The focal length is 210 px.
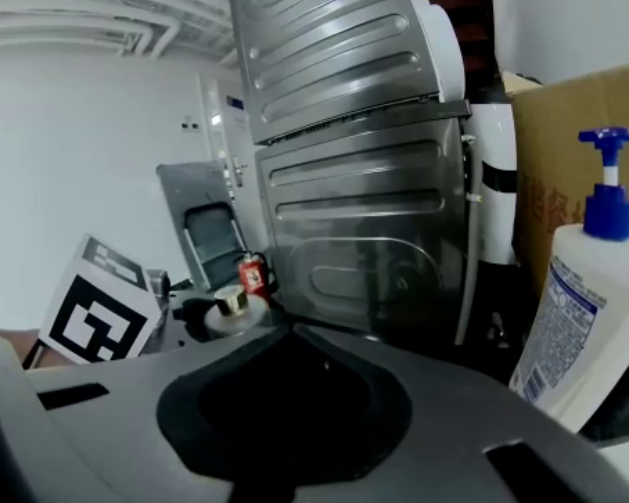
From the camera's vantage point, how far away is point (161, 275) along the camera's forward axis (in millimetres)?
154

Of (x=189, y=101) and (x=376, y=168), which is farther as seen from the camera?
(x=189, y=101)

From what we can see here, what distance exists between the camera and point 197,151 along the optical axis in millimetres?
1638

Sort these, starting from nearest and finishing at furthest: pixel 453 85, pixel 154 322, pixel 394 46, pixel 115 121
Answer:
1. pixel 154 322
2. pixel 394 46
3. pixel 453 85
4. pixel 115 121

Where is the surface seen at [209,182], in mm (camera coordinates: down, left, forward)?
(-602, 919, 1627)

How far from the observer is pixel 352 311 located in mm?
561

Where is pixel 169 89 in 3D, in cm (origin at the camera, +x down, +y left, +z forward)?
(-145.3, 129.1, 127.8)

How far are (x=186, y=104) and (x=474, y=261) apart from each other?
233.2 centimetres

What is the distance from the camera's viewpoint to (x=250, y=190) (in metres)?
2.121

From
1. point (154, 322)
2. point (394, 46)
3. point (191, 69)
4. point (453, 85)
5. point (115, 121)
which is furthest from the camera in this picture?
point (191, 69)

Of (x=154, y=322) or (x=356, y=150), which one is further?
(x=356, y=150)

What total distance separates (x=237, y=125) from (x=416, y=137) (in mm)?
2190

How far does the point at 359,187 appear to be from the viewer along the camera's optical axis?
1.424 ft

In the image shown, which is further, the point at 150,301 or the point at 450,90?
the point at 450,90

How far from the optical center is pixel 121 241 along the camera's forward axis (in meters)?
1.138

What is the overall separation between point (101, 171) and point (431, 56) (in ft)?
6.127

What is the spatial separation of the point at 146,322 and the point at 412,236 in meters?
0.448

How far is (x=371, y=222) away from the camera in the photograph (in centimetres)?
45.1

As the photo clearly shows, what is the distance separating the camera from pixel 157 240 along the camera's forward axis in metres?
1.376

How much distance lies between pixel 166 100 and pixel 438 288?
2271mm

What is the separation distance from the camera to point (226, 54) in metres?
1.633

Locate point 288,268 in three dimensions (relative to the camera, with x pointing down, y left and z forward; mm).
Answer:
(50, 75, 614)

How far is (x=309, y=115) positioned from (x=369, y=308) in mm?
491
